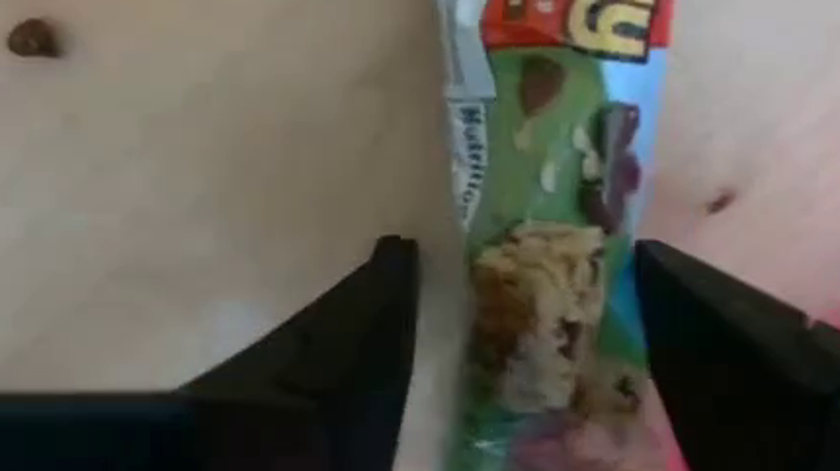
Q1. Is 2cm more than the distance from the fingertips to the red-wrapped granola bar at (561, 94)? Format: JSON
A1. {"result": false}

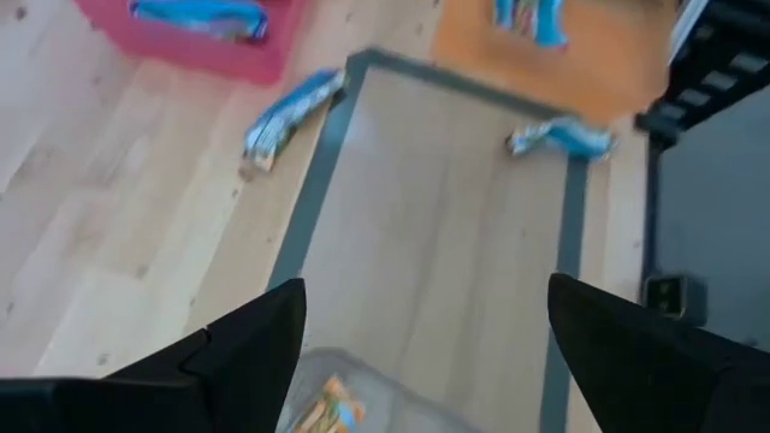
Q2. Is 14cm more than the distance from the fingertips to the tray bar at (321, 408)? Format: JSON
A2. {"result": false}

